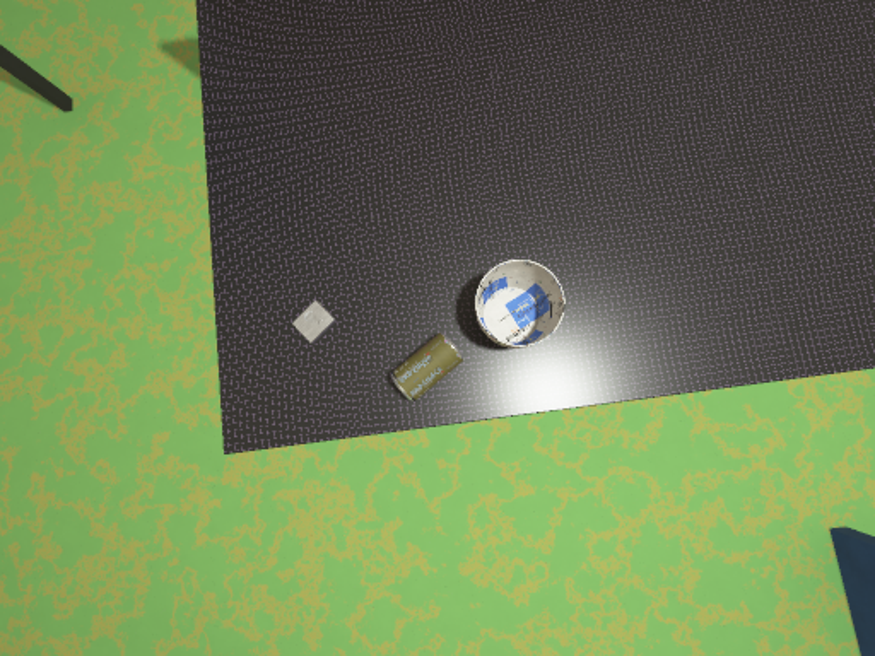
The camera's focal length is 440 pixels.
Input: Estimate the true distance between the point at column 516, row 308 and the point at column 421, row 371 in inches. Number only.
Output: 8.6
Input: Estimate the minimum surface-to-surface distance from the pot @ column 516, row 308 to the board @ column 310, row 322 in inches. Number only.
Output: 10.5
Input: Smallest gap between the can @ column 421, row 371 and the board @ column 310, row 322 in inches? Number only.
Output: 5.9
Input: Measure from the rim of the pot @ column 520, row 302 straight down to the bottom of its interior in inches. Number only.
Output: 4.6
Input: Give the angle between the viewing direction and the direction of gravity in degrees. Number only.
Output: 8
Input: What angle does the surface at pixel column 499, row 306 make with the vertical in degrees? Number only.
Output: 90
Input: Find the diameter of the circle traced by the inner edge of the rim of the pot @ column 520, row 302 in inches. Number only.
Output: 5.4
